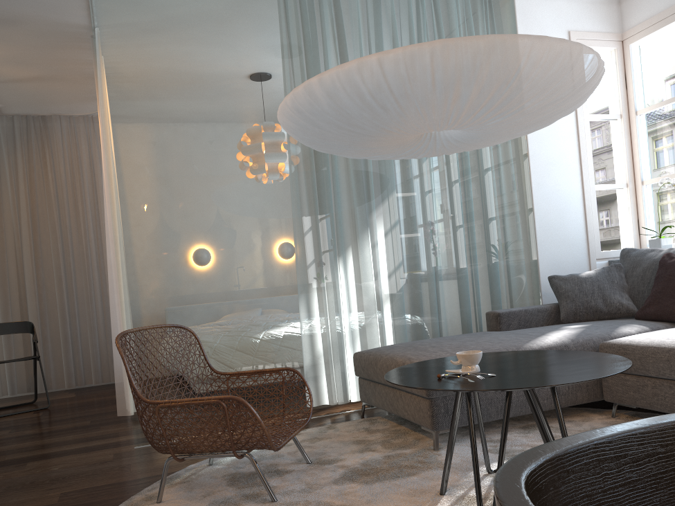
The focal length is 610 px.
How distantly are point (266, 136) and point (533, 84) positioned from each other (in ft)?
6.19

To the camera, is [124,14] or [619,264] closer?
[124,14]

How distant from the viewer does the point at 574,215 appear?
4570 mm

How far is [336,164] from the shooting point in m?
3.99

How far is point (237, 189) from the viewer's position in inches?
148

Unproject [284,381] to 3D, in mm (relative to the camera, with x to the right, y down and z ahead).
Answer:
(-257, 617, 2914)

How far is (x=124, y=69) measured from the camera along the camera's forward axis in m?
3.61

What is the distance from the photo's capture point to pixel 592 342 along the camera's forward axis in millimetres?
3153

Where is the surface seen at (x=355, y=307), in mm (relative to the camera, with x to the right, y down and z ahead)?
(116, 355, 3947)

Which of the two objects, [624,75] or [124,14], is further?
[624,75]

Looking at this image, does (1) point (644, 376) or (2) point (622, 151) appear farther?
(2) point (622, 151)

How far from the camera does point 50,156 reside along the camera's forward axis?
616 cm

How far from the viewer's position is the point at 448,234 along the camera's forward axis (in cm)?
421

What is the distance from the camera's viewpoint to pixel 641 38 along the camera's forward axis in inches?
183

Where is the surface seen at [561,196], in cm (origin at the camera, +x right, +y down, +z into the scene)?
(165, -41, 455)

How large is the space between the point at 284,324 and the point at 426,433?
114cm

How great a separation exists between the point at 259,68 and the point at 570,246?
2.54m

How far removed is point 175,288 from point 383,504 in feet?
6.38

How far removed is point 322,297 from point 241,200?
31.1 inches

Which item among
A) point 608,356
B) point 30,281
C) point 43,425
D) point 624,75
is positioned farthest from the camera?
point 30,281

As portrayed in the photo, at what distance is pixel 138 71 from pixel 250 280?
54.1 inches

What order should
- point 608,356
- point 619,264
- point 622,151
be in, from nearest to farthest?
point 608,356
point 619,264
point 622,151

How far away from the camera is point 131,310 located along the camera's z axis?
3499 millimetres
